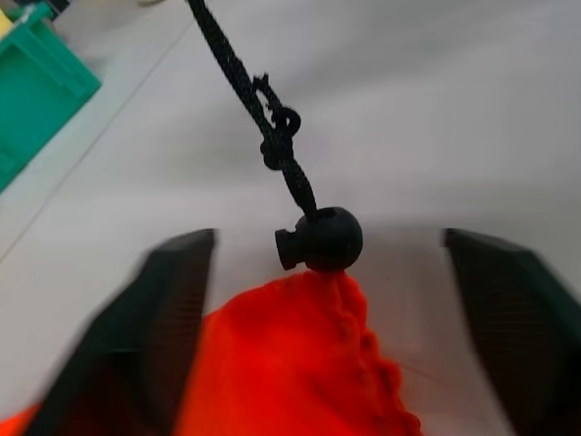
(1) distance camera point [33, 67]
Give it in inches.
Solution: 12.4
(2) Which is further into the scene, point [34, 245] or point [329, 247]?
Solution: point [34, 245]
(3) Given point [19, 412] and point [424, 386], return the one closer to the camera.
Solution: point [424, 386]
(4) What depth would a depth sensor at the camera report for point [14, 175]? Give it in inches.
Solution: 13.1
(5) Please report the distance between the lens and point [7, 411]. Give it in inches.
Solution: 7.0
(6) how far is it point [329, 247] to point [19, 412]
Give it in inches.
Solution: 6.8
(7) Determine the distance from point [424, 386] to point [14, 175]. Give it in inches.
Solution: 14.4
